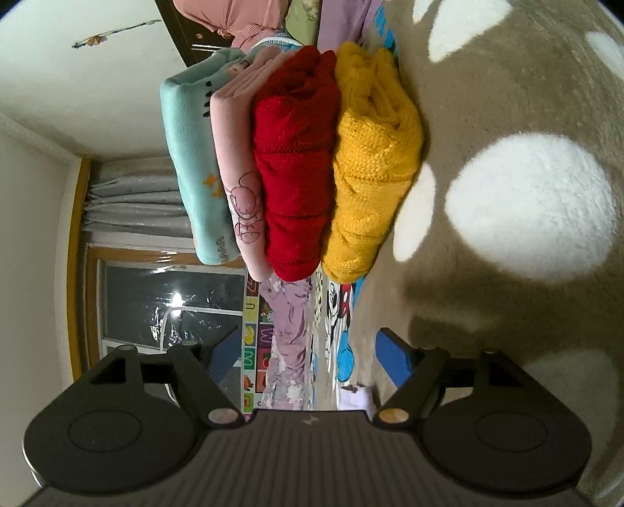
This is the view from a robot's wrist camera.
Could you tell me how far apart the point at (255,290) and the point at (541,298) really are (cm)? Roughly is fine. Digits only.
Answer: 190
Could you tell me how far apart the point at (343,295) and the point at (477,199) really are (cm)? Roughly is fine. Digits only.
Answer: 31
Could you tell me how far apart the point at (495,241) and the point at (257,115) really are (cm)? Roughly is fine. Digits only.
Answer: 14
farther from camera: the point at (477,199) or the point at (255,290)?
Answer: point at (255,290)
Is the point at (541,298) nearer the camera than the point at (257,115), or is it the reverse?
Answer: point at (541,298)
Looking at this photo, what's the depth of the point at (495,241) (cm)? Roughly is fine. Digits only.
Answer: 9
